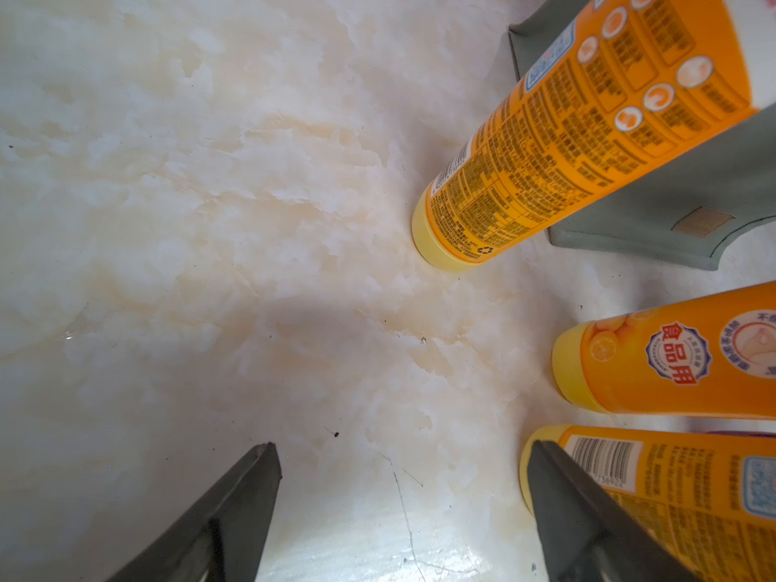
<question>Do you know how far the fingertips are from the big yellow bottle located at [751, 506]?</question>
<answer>10.5 centimetres</answer>
